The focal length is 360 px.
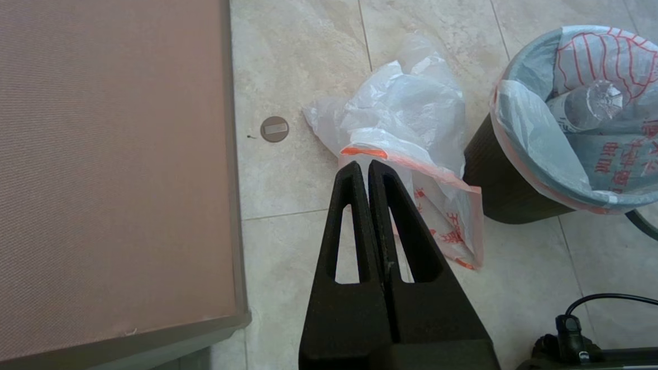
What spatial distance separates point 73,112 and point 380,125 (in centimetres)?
31.4

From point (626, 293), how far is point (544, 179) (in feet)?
1.334

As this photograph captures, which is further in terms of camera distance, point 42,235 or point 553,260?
point 553,260

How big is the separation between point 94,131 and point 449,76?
1.560 ft

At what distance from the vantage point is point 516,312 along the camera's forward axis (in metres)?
0.634

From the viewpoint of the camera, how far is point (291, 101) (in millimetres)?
757

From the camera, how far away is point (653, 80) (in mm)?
471

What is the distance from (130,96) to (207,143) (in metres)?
0.180

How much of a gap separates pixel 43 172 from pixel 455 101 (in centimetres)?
49.4

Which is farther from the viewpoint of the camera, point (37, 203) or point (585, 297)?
point (585, 297)

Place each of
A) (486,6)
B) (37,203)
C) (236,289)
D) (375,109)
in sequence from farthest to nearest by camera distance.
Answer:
1. (486,6)
2. (236,289)
3. (375,109)
4. (37,203)

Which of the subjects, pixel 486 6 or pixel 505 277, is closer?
pixel 505 277

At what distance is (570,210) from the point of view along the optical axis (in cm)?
52.6

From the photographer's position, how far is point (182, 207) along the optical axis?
1.506 ft

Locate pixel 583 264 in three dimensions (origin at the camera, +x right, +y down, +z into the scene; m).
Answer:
(0.471, 0.148, 0.657)

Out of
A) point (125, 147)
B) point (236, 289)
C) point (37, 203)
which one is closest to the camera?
point (37, 203)

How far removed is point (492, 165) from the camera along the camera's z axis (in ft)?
1.773

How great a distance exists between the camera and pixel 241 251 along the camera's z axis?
25.05 inches

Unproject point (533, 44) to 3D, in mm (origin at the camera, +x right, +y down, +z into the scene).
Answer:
(270, -186, 477)

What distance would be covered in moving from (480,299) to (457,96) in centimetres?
36.2

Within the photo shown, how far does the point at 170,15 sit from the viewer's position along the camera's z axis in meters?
0.508

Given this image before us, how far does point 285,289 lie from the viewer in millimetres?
643

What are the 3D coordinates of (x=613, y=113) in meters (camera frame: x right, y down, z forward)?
(0.382, -0.097, 0.481)
